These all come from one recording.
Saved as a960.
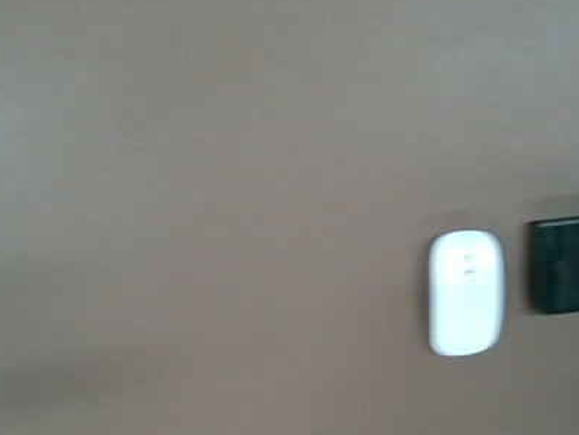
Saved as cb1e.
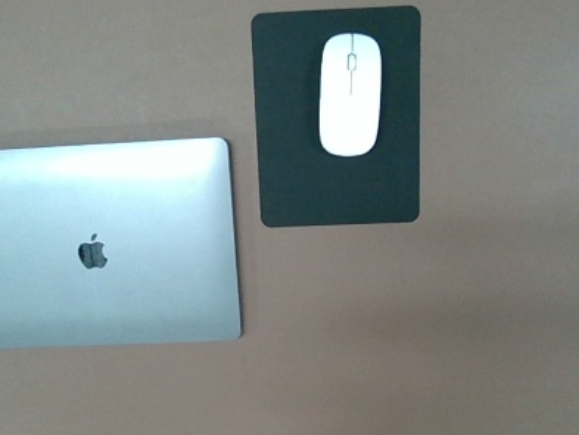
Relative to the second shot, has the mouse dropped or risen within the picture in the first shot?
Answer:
Dropped.
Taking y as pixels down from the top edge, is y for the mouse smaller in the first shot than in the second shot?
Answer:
No.
